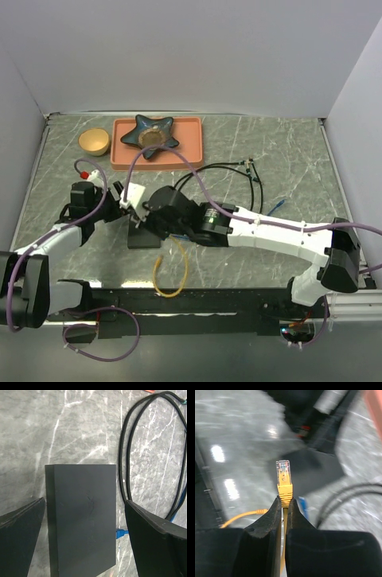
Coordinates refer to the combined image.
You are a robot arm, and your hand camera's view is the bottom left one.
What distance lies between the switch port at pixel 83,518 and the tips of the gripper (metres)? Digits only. 0.049
